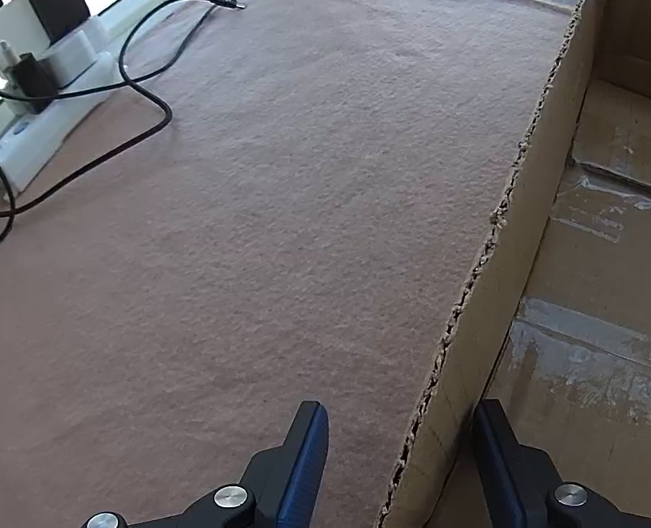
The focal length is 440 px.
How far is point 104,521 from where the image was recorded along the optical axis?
2.76 inches

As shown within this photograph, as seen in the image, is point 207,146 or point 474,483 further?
point 207,146

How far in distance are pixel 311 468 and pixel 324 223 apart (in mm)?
104

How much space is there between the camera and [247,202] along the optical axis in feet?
0.64

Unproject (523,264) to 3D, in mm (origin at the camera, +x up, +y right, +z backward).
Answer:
(0, 61, -128)

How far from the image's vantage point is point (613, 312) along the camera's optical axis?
12.8cm

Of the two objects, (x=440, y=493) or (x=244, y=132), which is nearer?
(x=440, y=493)

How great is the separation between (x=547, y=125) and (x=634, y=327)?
7.5cm

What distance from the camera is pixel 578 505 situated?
0.06 m

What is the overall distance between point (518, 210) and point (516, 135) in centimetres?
10.3

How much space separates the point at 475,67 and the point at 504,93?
28 millimetres

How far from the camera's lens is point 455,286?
15.1 centimetres

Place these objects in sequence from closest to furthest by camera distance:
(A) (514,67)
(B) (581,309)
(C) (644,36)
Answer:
(B) (581,309) < (C) (644,36) < (A) (514,67)

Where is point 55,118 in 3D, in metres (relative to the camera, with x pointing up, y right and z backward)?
(0.104, -0.195, -0.259)

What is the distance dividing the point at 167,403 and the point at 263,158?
119mm

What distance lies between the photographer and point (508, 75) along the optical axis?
212mm

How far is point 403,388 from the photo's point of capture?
13.6cm

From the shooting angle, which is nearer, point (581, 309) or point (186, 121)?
point (581, 309)

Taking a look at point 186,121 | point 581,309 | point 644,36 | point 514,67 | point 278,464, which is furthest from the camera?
point 186,121

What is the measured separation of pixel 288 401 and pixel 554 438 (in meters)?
0.09

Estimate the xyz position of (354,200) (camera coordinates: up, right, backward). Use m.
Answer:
(0.026, 0.012, -0.182)

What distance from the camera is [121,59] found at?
0.28 m

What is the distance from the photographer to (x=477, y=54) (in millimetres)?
226
